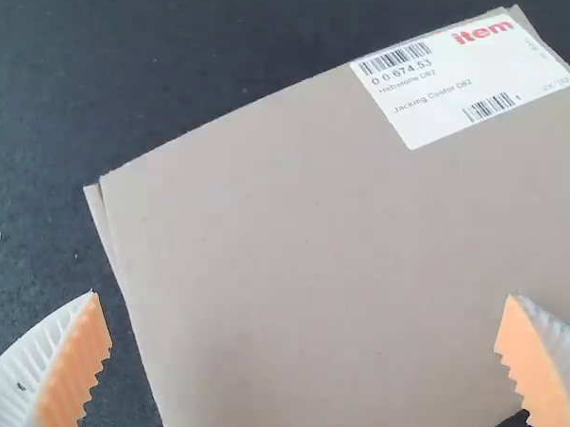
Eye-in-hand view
Operator: Work out how far the white label at (462, 76) is from the point at (311, 270). Reply in plain English.
Robot: The distance separating the white label at (462, 76) and the point at (311, 270) is roughly 0.09 m.
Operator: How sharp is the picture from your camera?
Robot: Slightly soft, but mostly clear
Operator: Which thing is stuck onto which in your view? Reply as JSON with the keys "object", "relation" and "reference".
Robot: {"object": "white label", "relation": "on", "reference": "brown cardboard"}
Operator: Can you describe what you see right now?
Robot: A brown cardboard package with a white and red barcode label lies on a dark surface, with ribbed white and orange gripper fingers at the left and right edges.
